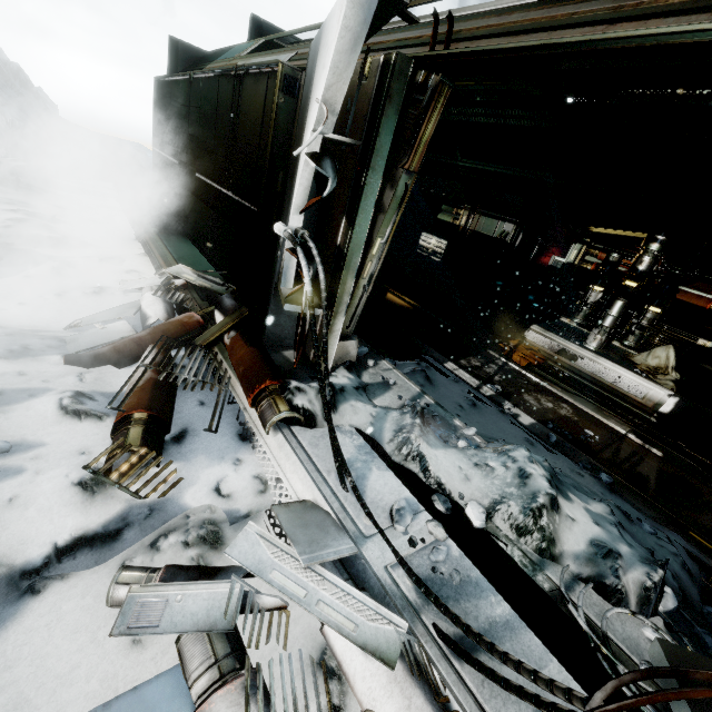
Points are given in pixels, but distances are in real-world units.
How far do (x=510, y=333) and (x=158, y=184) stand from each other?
927 centimetres

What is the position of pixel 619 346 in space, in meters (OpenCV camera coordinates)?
(6.31, -0.23, 8.54)

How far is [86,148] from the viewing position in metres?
11.0

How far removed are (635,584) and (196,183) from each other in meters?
7.50

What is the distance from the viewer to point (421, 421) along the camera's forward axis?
3.02 meters

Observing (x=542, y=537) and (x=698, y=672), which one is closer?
(x=698, y=672)

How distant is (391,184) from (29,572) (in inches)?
135

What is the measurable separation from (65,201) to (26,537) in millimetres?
8596

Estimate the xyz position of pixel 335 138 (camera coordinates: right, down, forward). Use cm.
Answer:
(-14, -147, 240)

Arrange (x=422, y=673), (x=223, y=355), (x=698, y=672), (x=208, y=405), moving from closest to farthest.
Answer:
(x=698, y=672) < (x=422, y=673) < (x=208, y=405) < (x=223, y=355)

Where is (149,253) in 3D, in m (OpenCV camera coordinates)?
(-3.54, -1.76, 6.11)

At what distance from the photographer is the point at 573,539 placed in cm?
243

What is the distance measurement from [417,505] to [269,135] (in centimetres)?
401

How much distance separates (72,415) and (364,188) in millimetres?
2761

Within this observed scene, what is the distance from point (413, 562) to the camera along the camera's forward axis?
2.07m

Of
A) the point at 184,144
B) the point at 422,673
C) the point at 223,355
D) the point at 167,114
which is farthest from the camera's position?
the point at 167,114

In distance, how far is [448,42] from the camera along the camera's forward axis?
2418 mm

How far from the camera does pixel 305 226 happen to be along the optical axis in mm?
3404

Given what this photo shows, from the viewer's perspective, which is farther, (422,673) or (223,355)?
(223,355)

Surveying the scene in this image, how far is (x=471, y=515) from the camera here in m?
2.45

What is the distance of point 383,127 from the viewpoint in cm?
272

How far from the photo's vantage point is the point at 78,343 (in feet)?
11.1

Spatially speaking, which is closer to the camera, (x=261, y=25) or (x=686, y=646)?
(x=686, y=646)
